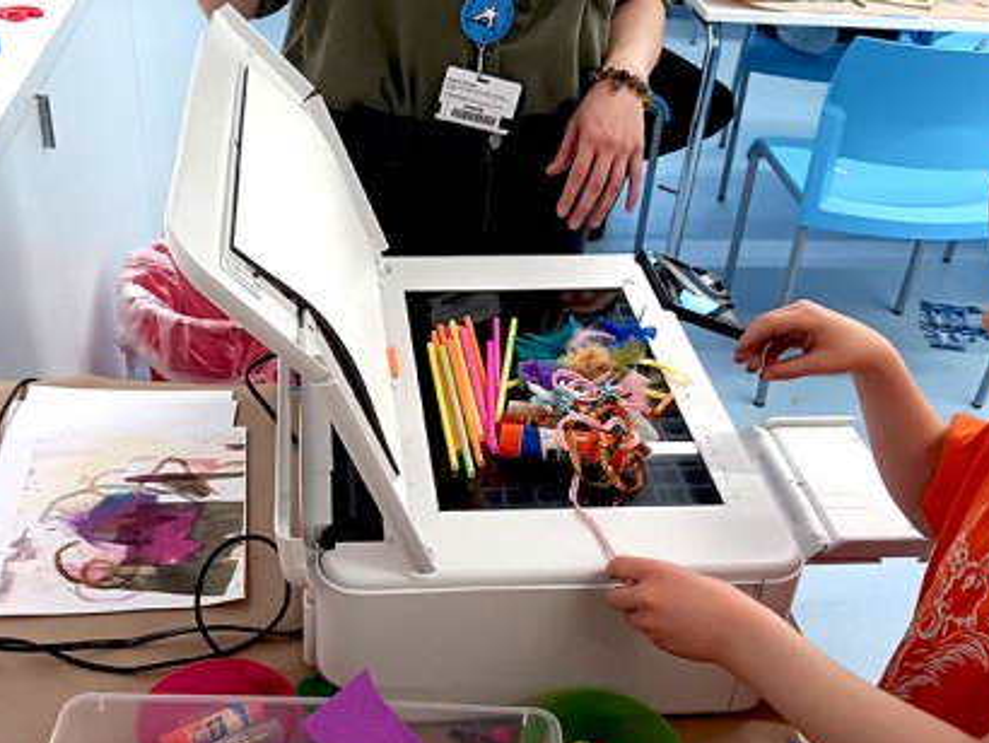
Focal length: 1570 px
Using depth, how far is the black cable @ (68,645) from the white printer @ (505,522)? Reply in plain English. Approximately 34 centimeters.
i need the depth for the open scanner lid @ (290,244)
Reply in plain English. It's 102 centimeters away.
